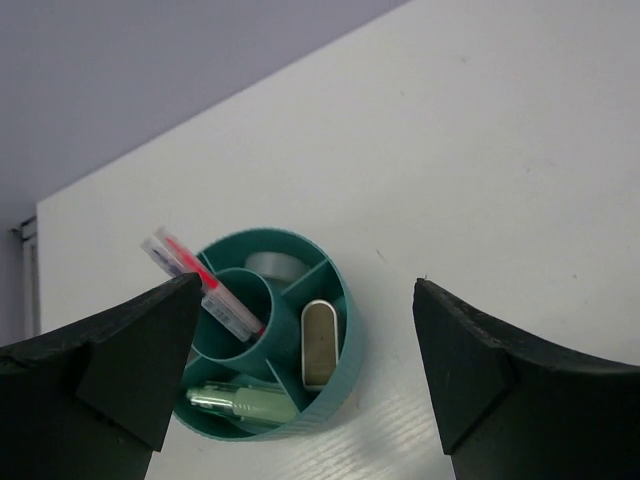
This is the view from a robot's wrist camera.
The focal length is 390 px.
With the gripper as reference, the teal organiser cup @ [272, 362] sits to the left.
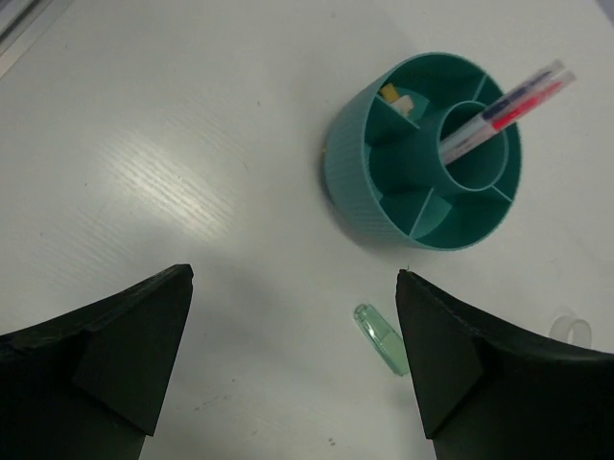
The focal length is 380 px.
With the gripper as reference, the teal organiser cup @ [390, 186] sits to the right.
